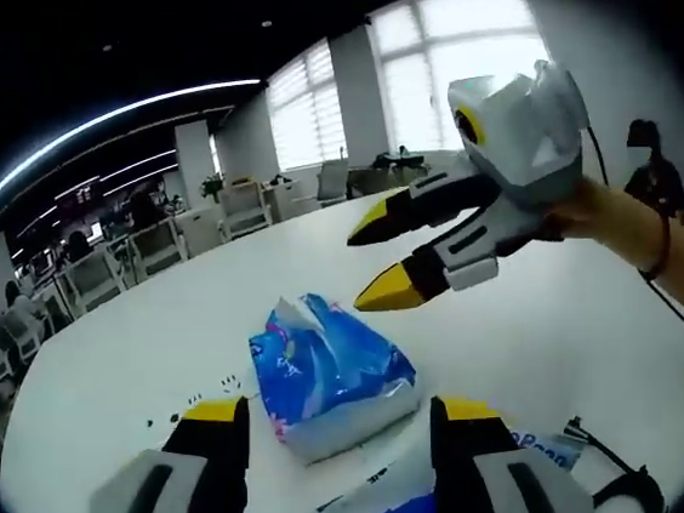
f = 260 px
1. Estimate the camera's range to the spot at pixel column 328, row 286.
38.8 cm
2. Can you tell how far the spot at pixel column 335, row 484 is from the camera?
11.8 cm
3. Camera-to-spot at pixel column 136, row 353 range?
28.0 cm
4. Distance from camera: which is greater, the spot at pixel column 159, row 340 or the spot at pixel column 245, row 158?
the spot at pixel column 245, row 158
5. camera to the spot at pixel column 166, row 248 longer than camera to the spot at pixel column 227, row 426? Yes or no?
yes
